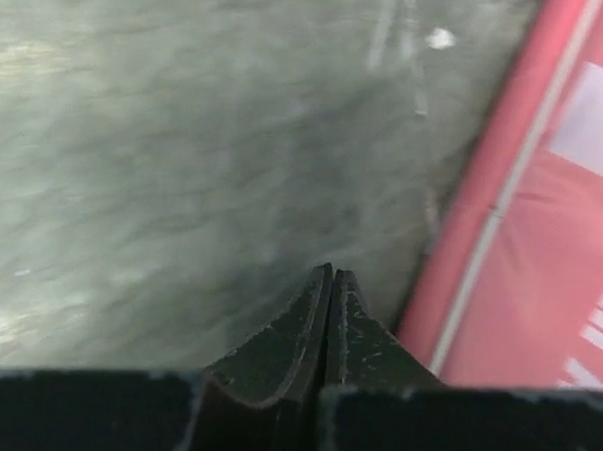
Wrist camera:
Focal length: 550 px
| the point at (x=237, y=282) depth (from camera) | 148 mm |
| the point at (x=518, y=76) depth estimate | 153 mm |
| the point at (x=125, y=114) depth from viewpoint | 134 mm |
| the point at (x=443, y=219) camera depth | 161 mm |
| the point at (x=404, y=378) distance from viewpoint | 77 mm |
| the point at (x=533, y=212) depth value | 150 mm |
